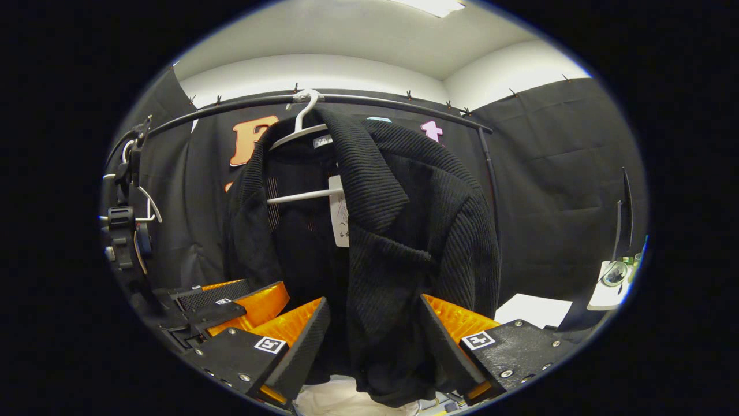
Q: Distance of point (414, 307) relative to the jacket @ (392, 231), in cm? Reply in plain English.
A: Taking depth into account, the jacket @ (392, 231) and point (414, 307) are 8.3 cm apart.
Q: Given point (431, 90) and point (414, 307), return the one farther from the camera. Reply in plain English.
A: Seen from the camera, of point (431, 90) and point (414, 307) the further one is point (431, 90).
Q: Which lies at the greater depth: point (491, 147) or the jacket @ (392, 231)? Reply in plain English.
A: Between the jacket @ (392, 231) and point (491, 147), the one that lies farther from the camera is point (491, 147).
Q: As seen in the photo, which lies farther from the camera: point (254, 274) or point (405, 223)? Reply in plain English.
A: For point (254, 274) versus point (405, 223), the deeper object is point (254, 274).
